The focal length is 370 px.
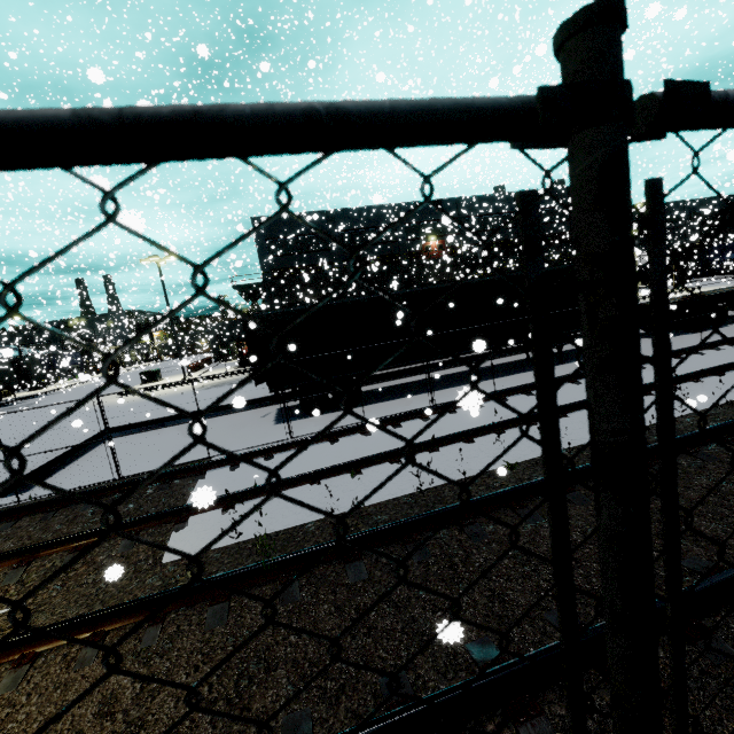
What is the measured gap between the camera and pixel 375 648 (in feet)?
10.4

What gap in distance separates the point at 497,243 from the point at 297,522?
4772cm

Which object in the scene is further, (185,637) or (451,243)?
(451,243)

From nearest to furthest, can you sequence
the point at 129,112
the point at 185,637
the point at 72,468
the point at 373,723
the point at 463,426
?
the point at 129,112, the point at 373,723, the point at 185,637, the point at 463,426, the point at 72,468

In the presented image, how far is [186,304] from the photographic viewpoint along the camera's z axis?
1.12 ft

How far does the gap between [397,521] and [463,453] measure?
2.67 m

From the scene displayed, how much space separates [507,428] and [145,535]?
678 cm

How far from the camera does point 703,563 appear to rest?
345 centimetres

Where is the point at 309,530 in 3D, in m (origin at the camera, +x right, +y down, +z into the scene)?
(-0.83, 2.34, 5.25)

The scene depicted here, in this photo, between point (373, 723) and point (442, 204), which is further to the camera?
point (442, 204)

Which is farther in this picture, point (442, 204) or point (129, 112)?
point (442, 204)

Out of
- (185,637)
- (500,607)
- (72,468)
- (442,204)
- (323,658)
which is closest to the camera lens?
(323,658)

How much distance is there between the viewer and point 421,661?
2975mm

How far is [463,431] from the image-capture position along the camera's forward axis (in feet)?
24.1

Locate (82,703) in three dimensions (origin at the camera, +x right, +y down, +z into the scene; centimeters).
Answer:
(-241, 284, 310)

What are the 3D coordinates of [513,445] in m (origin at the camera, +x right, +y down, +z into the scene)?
(0.18, 0.09, 0.44)

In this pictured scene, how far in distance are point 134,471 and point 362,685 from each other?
28.9 ft

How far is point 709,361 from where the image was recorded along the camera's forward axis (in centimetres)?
1031

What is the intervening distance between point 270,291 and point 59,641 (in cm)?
3876

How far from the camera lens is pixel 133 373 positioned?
5753 cm

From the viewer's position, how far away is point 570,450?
6.50 meters

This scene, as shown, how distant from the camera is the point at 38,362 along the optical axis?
4153 cm

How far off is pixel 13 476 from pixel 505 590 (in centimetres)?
418
